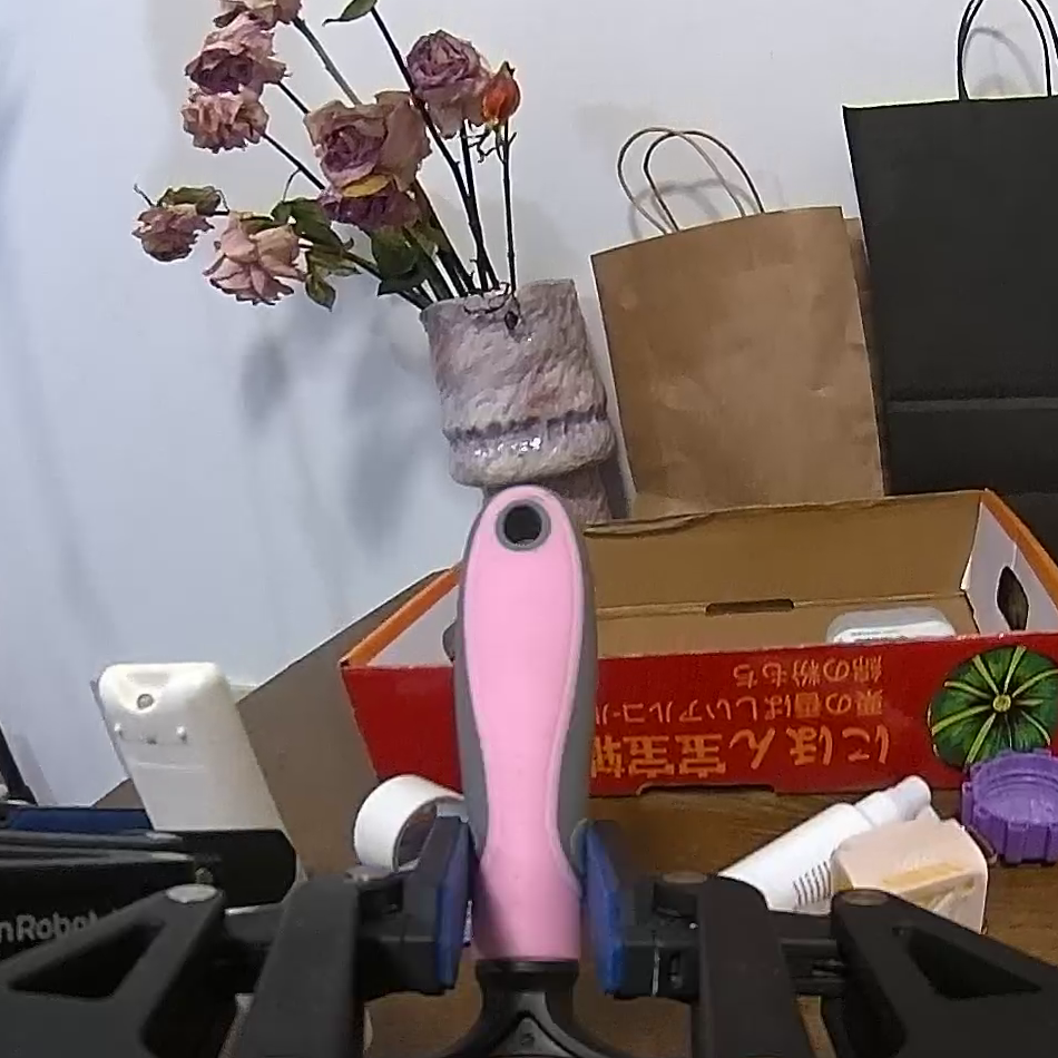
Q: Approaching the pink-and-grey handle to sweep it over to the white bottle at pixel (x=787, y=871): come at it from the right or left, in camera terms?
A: left
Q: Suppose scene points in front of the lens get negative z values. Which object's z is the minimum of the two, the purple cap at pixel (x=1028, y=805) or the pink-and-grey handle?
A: the purple cap
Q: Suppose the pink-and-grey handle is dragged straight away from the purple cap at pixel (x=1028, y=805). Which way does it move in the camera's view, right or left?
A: left
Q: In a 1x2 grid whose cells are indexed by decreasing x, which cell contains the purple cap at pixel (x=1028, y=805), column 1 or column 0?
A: column 0
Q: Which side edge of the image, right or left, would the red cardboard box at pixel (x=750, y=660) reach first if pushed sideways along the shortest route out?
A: right
